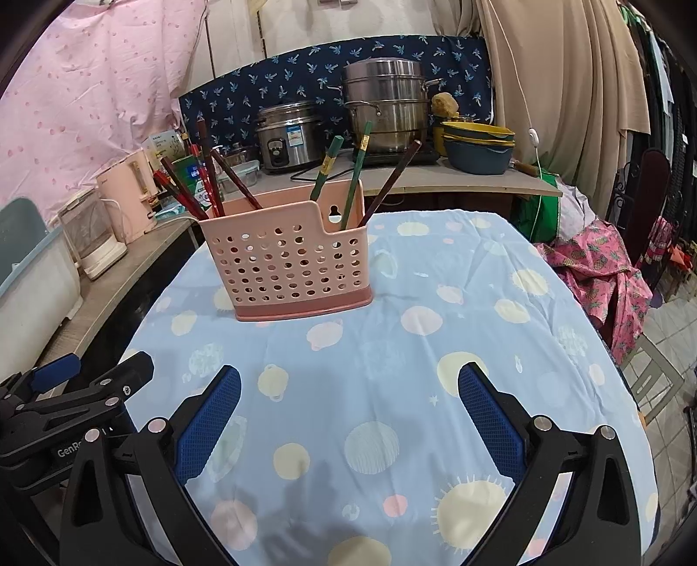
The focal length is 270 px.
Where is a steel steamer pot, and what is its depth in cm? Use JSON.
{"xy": [386, 91], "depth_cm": 63.5}
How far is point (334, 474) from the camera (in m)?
0.187
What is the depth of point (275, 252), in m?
0.282
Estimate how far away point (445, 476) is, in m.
0.172
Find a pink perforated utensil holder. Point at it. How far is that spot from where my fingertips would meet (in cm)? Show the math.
Where the fingertips would meet: at (352, 367), depth ≈ 12.9 cm
Pink perforated utensil holder: at (284, 260), depth ≈ 29.0 cm
Ahead = object depth − fingertip depth = 29.0 − 12.9 = 16.1 cm
Right of the fingertips ≈ -7.4 cm
Down from the fingertips ≈ -7.2 cm
Total distance = √(ahead² + right² + down²) = √(16.1² + (-7.4)² + (-7.2)²) = 19.1 cm
